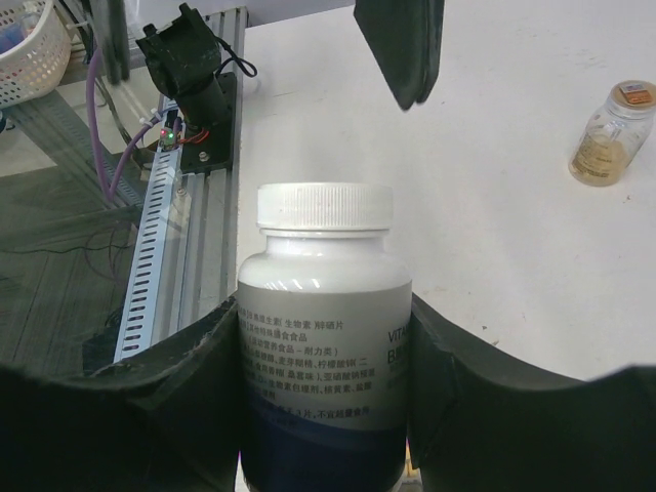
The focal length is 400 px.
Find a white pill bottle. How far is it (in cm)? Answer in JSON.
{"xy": [323, 308], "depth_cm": 9.3}
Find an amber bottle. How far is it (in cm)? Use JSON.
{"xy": [611, 133], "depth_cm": 36.6}
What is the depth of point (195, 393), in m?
0.080
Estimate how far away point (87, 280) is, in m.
1.385
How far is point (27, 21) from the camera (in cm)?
68.9
